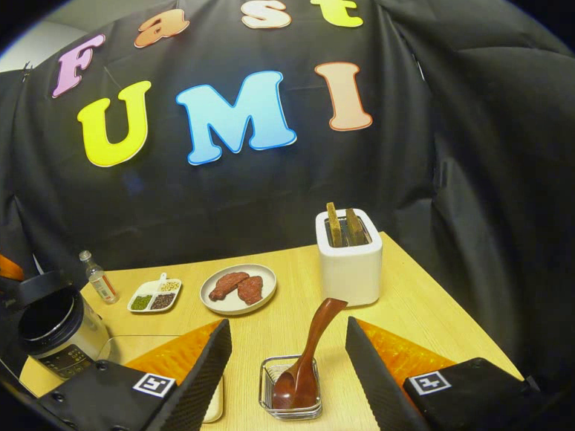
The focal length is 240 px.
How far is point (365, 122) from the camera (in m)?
0.75
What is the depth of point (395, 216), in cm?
87.1
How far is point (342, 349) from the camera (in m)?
0.36
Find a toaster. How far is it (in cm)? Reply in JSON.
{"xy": [349, 264], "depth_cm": 42.4}
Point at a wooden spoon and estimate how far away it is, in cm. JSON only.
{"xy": [304, 361], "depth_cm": 25.3}
